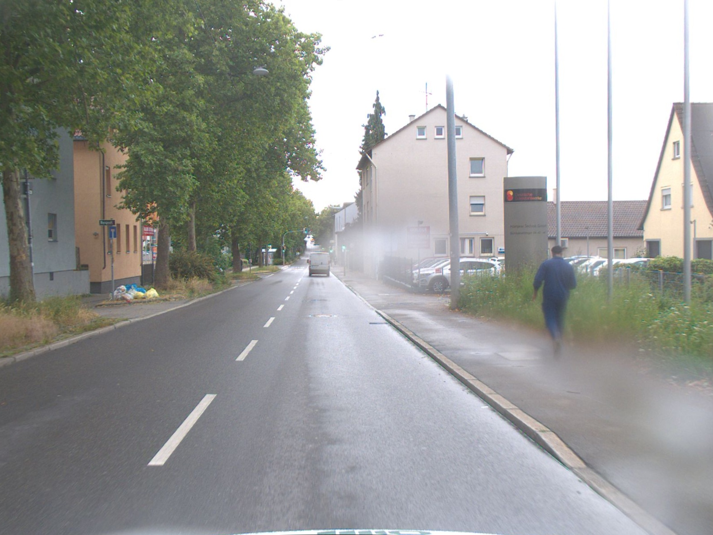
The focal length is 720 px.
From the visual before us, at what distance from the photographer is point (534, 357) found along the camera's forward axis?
441 inches

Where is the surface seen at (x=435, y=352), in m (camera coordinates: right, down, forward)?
(1.34, 1.38, 12.30)

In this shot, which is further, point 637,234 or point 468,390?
point 637,234

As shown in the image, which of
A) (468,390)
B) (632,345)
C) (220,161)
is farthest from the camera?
(220,161)

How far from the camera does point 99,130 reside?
1888cm

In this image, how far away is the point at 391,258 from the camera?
4475 centimetres

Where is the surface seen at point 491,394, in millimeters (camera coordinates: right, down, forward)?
(1533, 1376, 8219)

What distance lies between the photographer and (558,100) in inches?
679

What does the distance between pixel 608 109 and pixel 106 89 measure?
10601 mm

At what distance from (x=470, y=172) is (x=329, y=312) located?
3558 centimetres

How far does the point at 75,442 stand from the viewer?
621cm

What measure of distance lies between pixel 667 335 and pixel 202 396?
6.25 meters

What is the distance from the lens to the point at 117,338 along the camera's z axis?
14510 millimetres

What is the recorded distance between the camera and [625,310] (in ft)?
38.8

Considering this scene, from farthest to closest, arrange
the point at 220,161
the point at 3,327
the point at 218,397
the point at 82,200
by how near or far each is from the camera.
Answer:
1. the point at 82,200
2. the point at 220,161
3. the point at 3,327
4. the point at 218,397

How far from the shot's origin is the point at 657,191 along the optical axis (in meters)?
46.1

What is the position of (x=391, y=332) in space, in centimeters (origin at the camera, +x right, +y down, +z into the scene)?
(80, 142, 1660)

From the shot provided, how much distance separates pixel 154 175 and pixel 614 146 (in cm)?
1589

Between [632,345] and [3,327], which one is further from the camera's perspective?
[3,327]

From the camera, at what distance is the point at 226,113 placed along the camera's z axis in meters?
37.3

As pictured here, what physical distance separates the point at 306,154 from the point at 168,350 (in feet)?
156

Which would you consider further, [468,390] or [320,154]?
[320,154]

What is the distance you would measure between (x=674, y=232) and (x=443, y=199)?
1742 cm
